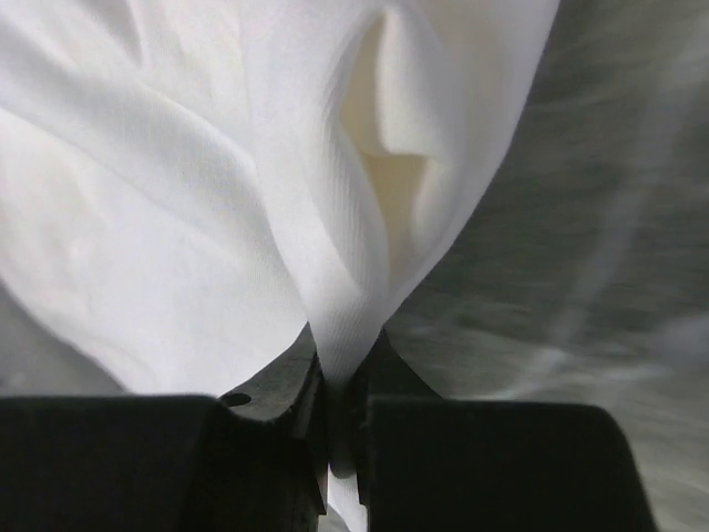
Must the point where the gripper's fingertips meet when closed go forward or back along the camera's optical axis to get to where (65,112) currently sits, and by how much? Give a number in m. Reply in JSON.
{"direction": "forward", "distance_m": 0.020}

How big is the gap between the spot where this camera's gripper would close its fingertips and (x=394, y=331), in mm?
20

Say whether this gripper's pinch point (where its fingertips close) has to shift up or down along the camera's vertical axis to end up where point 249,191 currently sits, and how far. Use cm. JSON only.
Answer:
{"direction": "up", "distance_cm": 4.2}

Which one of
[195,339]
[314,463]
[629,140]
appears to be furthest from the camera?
[195,339]

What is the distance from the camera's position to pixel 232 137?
138 mm

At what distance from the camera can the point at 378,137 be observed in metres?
0.10

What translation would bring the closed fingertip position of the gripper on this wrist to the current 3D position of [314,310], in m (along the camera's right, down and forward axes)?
(-0.007, -0.007, -0.039)

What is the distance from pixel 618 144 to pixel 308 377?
8.1 centimetres

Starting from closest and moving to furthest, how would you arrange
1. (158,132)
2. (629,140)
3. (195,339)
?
(629,140)
(158,132)
(195,339)

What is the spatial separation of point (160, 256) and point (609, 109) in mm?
169

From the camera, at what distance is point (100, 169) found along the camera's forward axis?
18.1cm

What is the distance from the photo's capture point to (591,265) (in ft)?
0.36

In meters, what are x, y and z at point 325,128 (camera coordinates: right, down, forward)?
(-0.008, -0.030, 0.097)

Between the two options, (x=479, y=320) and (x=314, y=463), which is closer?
(x=314, y=463)

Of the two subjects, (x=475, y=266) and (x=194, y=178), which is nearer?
(x=475, y=266)

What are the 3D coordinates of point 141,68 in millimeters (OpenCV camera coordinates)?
(-73, -64, 142)

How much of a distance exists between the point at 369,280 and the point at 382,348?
17 millimetres

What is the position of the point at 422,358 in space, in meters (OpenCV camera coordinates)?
(0.022, 0.035, 0.160)

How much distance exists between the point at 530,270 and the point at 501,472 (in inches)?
3.77

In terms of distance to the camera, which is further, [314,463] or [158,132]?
[158,132]

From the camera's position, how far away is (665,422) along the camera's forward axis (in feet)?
0.41

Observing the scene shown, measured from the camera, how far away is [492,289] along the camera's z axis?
12.8cm

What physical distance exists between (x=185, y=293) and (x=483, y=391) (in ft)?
0.42

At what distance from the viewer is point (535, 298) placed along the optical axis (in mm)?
122

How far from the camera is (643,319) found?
0.11 meters

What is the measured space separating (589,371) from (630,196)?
5.6cm

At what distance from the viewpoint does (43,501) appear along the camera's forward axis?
0.097 ft
